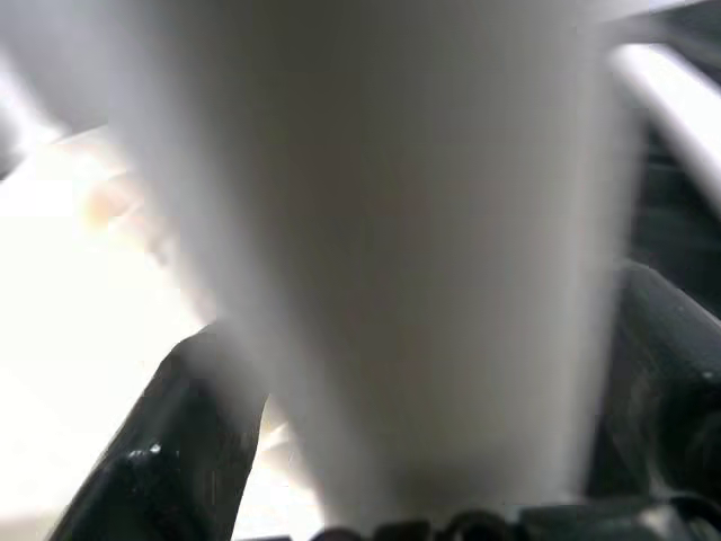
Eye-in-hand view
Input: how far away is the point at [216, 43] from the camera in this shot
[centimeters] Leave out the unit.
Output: 5.4
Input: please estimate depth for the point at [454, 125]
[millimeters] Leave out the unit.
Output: 69
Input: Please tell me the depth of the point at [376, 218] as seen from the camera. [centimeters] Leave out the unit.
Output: 6.2
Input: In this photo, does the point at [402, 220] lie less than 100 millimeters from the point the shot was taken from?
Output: yes
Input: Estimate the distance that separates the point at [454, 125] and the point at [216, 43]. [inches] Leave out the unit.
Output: 1.4
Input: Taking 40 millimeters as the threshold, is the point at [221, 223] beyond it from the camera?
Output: yes
